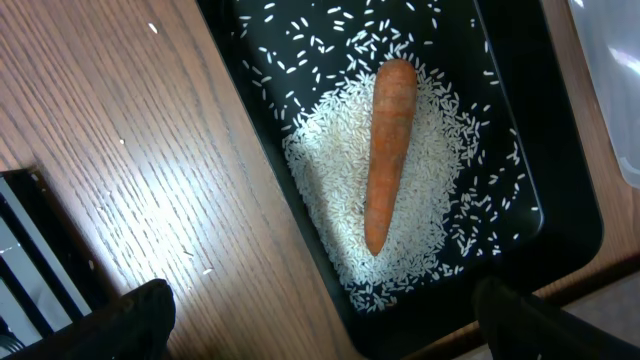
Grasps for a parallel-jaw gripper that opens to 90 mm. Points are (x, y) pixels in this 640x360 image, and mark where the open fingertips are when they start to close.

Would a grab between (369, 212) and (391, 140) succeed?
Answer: No

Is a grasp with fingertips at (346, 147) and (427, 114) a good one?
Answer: Yes

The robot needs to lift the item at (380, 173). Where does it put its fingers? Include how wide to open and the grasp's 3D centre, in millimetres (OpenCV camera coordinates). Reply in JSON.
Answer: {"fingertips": [[350, 159], [414, 161]], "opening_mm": 46, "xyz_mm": [42, -14, 226]}

